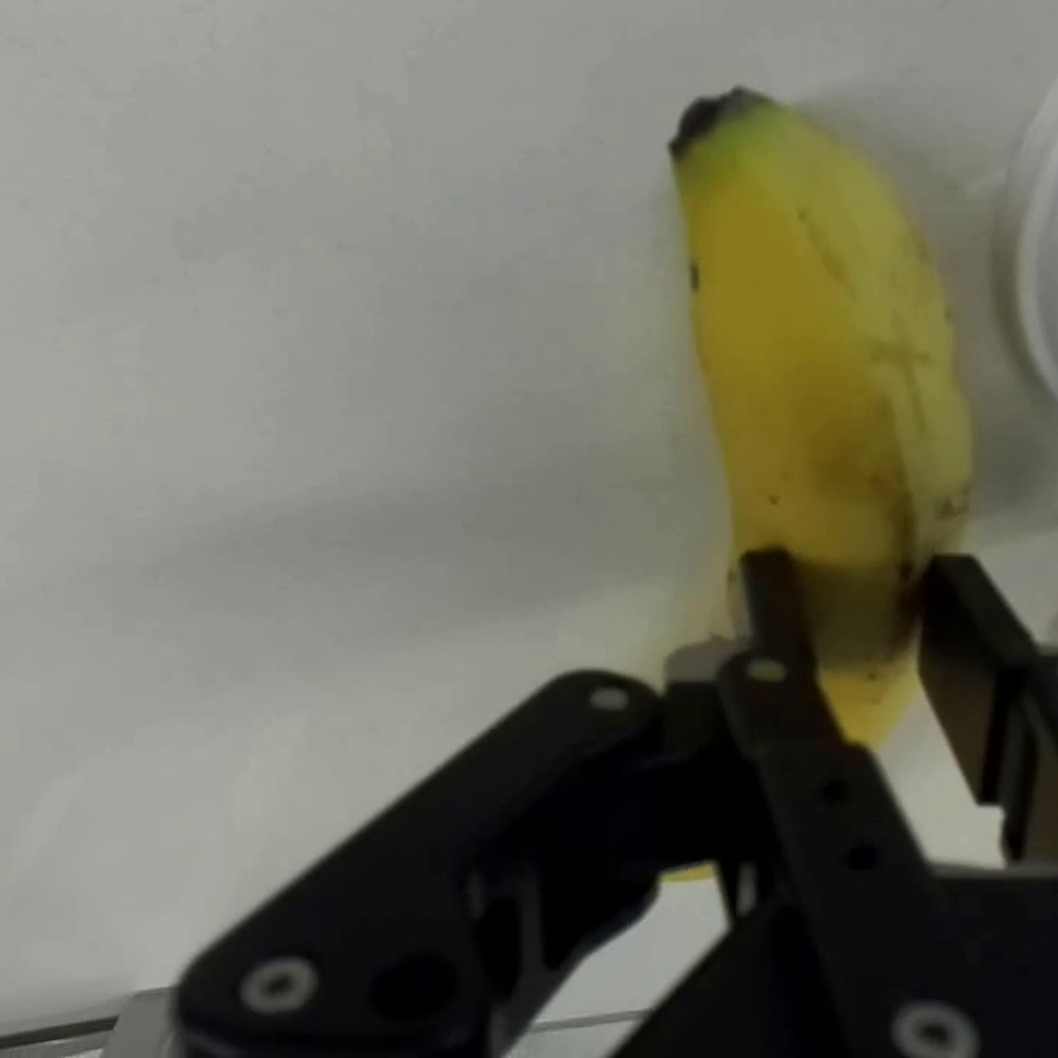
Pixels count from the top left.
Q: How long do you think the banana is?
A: 9.9 centimetres
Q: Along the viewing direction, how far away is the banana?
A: 14.4 centimetres
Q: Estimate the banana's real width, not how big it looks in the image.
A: 3.6 centimetres
